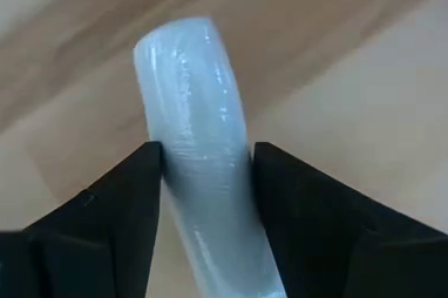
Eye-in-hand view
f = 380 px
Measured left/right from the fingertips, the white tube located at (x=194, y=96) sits 0.5 centimeters to the left.
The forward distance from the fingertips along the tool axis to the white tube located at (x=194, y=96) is 0.5 centimeters.
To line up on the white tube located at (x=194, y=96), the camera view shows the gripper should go up.
